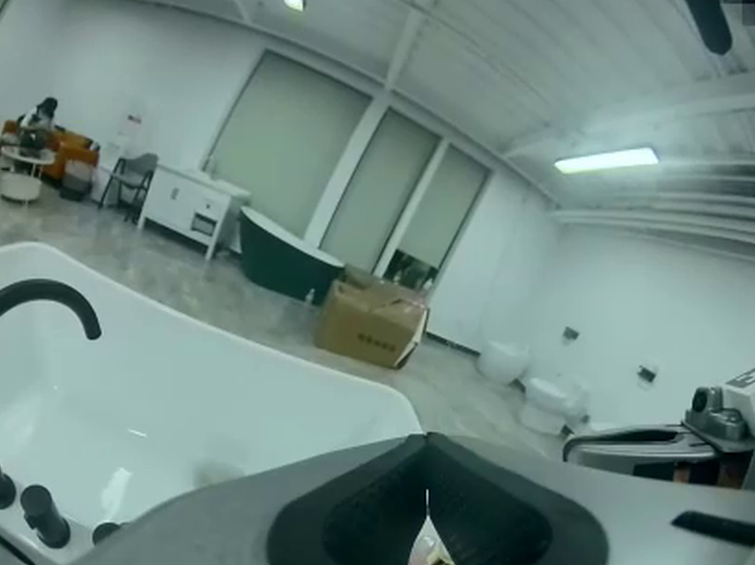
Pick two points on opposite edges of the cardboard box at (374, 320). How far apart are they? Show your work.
True span: about 83.3 cm
Opposite edges: (326, 304), (422, 336)
Apparent span = sqrt((422 - 326)^2 + (336 - 304)^2) = 101 px
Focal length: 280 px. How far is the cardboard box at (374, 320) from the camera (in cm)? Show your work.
Distance from the camera = focal length * true span / apparent span = 280 * 83.3 / 101 = 230.9 cm
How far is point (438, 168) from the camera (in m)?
3.559
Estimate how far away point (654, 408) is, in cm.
209.1
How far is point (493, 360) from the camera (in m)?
3.544
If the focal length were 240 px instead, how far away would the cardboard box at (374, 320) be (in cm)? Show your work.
Distance from the camera = focal length * true span / apparent span = 240 * 83.3 / 101 = 197.9 cm
